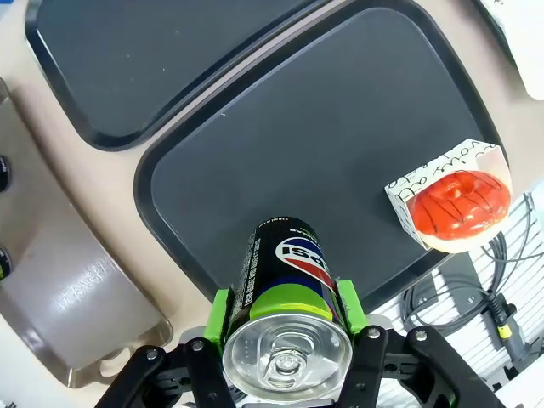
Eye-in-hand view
- Tell me how far into the scene the point at column 179, row 216 sits, measured from the camera.
[A] 290 millimeters
[B] 568 millimeters
- [A] 290 millimeters
- Does the gap between the lens and the point at column 382, row 51 exceed 300 millimeters?
[A] No
[B] Yes
- [A] No
- What's the range from the camera to the point at column 383, row 15?
[A] 142 millimeters
[B] 232 millimeters
- [B] 232 millimeters
- As seen in the photo, which lies farther from the camera: the point at column 360, row 65 or the point at column 213, row 337?
[A] the point at column 360, row 65
[B] the point at column 213, row 337
- [A] the point at column 360, row 65
